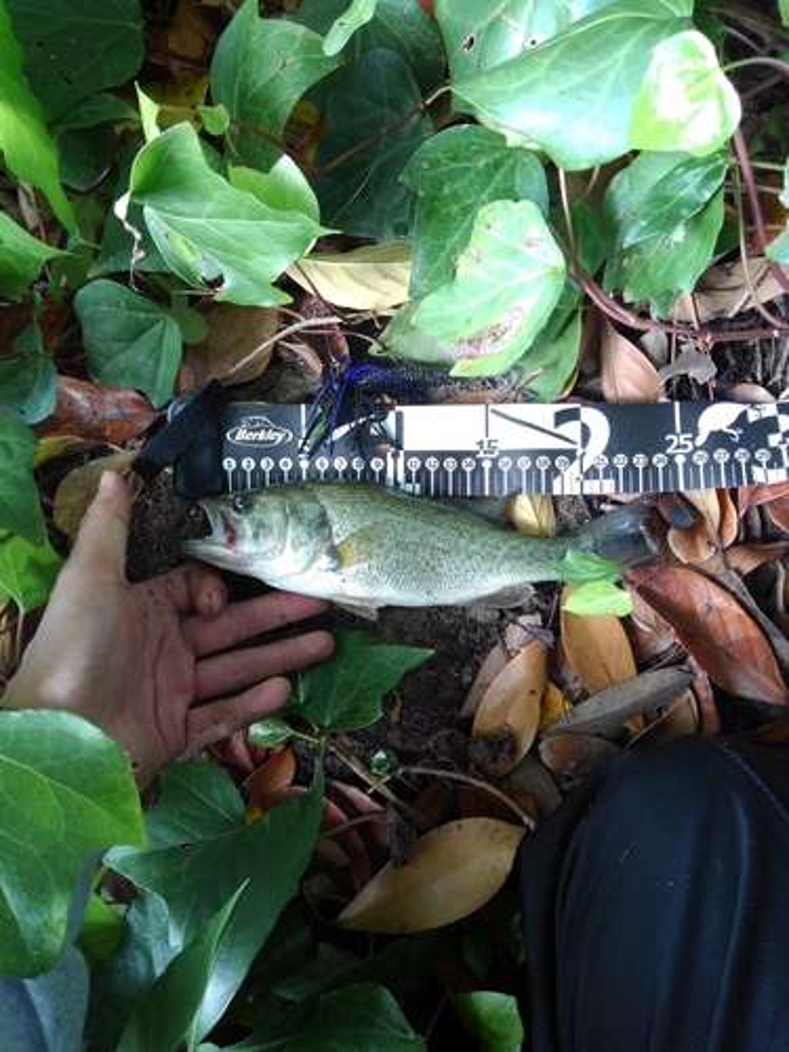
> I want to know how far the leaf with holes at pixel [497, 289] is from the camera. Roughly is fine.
58 cm.
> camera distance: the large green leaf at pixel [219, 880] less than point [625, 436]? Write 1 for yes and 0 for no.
1
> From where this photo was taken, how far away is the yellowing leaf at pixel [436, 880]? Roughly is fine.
66 cm.
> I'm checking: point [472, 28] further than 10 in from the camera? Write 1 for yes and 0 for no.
1
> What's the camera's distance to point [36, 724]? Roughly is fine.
49 cm.
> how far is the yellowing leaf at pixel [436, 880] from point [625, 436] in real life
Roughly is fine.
26 cm.
